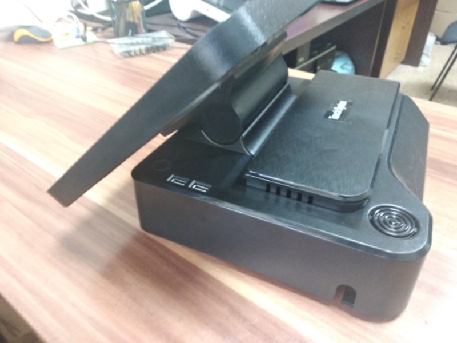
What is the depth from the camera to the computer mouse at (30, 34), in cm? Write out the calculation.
Opposite edges: (13, 34), (51, 34)
Real size parallel to the image plane ≈ 9.9 cm
Size in the image = 51 − 13 = 38 px
Focal length ≈ 340 px
Depth = focal length × real size / size in the image = 340 × 9.9 / 38 = 88.6 cm
